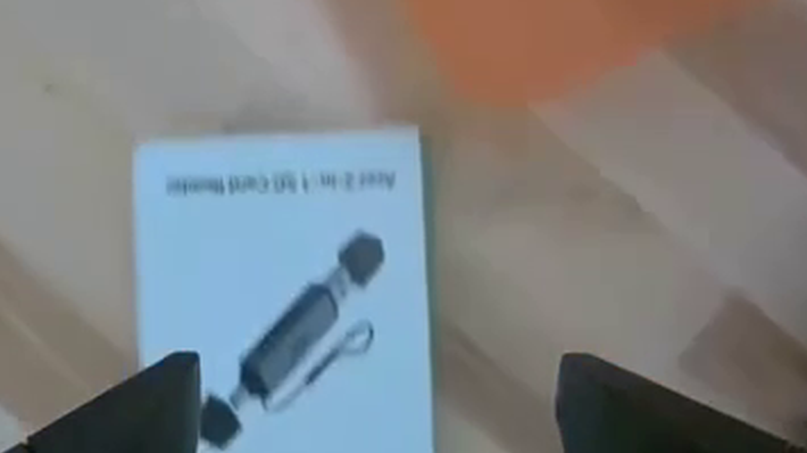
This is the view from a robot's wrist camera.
The along-axis distance from the fingertips to the white card @ column 287, row 328 works out to 3.9 inches.
Relative to the end effector, the white card @ column 287, row 328 falls on the left.
